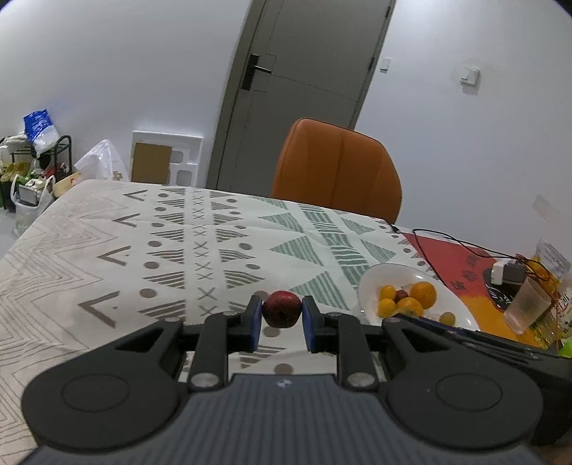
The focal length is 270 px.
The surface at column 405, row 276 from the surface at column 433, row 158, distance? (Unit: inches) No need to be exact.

37 inches.

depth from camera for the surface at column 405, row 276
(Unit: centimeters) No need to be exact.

36 centimeters.

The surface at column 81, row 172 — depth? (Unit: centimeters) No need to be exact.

119 centimeters.

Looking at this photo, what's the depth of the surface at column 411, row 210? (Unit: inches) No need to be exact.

46 inches.

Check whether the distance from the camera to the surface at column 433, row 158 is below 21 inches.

Nope.

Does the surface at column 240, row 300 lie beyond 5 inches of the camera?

Yep.

